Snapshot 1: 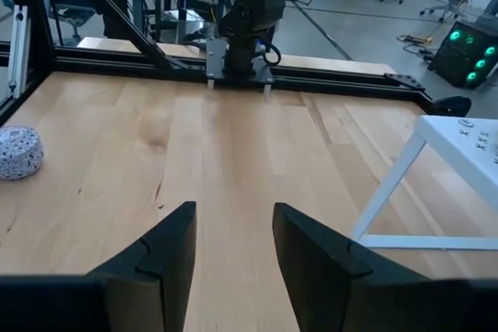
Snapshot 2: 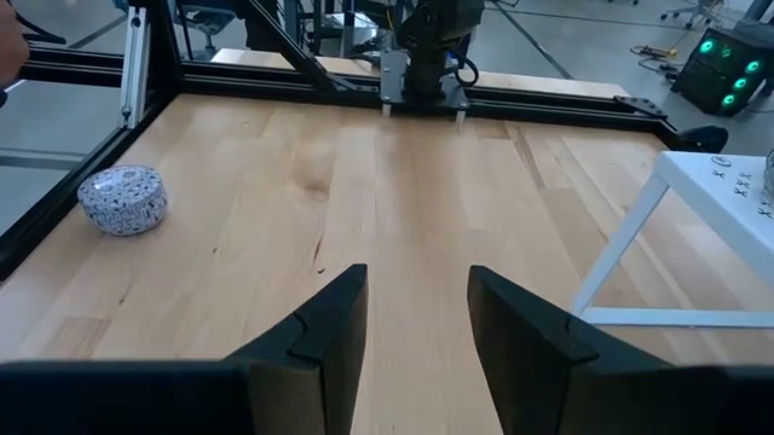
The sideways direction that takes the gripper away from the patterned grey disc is right.
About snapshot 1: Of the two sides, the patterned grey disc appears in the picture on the left.
